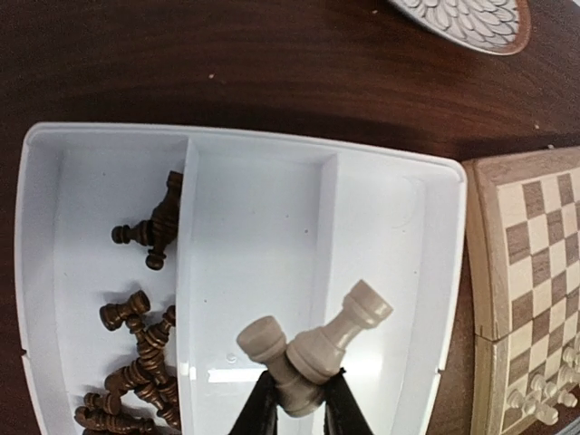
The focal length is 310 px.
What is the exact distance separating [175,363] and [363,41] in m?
0.268

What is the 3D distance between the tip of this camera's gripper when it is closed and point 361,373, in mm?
127

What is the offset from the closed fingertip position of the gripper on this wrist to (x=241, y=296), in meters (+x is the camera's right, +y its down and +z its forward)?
(-0.036, -0.009, 0.091)

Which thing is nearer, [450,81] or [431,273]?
[431,273]

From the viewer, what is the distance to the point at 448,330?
0.555 ft

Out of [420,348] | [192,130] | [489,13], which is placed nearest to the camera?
[192,130]

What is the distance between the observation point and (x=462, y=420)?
0.223 meters

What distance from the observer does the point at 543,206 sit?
0.679ft

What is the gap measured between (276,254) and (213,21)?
17.2cm

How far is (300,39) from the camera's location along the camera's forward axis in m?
0.193

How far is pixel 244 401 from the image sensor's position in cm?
18.4

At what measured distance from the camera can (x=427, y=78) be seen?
211 millimetres

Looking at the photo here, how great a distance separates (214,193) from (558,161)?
30.3 centimetres

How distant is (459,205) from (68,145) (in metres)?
0.249

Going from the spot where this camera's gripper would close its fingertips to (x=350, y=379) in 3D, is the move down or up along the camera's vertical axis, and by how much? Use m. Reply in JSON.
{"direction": "down", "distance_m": 0.056}

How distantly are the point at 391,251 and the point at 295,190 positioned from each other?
0.077m

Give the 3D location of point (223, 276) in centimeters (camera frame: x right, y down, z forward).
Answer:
(-4.6, 3.1, 18.2)

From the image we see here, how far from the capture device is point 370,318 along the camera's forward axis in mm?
82

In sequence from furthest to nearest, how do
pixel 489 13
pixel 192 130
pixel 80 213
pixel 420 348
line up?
pixel 489 13 > pixel 420 348 > pixel 80 213 > pixel 192 130

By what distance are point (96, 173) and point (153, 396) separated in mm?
148

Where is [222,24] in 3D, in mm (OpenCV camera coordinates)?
(-54, -145, 182)

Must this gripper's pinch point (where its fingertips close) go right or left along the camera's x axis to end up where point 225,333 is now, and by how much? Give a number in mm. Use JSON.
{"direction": "left", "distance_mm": 47}

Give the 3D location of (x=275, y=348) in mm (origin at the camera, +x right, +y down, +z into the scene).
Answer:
(-6, 34, 80)

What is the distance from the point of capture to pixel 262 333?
0.264 feet

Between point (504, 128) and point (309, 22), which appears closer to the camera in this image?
point (309, 22)

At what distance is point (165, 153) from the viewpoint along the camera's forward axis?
174mm

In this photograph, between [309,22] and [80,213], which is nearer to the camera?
[80,213]
